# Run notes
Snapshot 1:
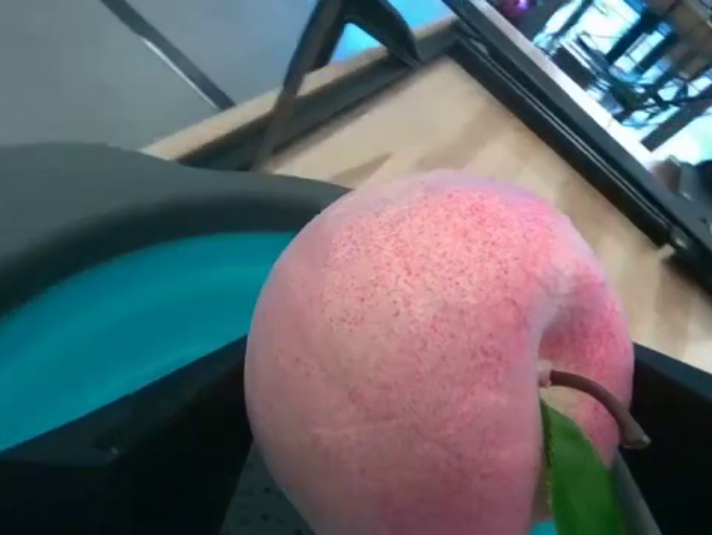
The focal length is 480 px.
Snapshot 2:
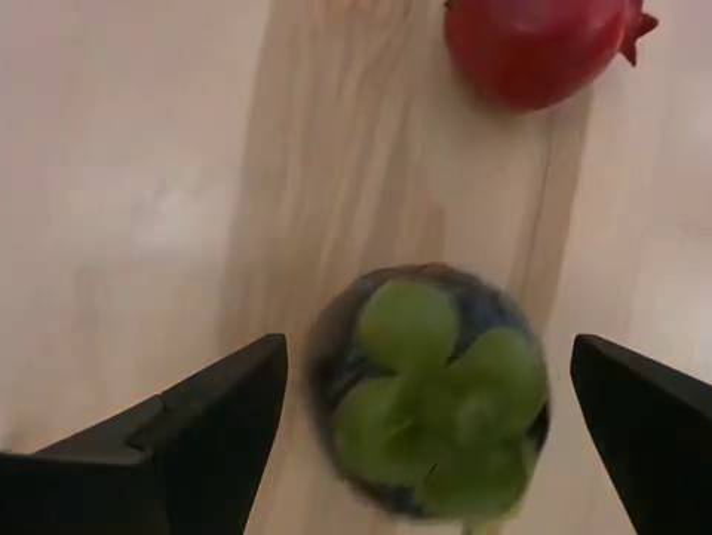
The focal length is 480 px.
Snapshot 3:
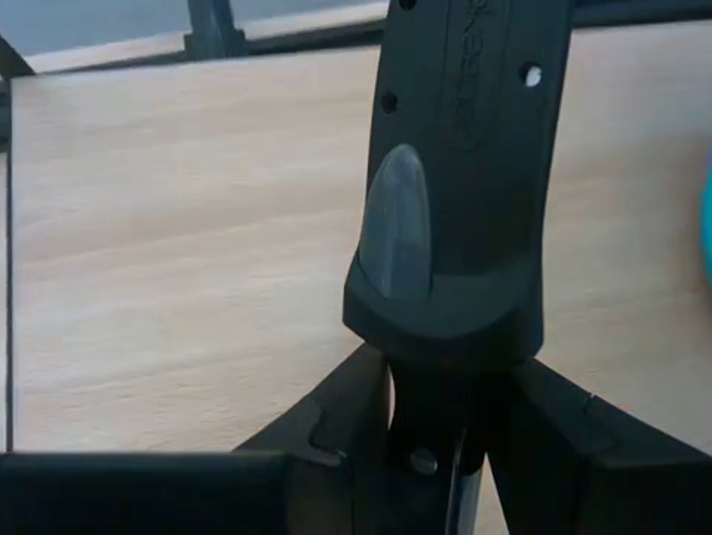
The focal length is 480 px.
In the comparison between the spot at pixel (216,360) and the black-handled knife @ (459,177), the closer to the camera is the black-handled knife @ (459,177).
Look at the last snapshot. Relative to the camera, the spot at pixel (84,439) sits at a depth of 146 mm.
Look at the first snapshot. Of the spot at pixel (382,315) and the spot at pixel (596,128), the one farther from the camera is the spot at pixel (596,128).
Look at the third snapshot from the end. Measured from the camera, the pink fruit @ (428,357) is 68 mm away.
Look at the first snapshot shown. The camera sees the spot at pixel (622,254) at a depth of 448 mm.
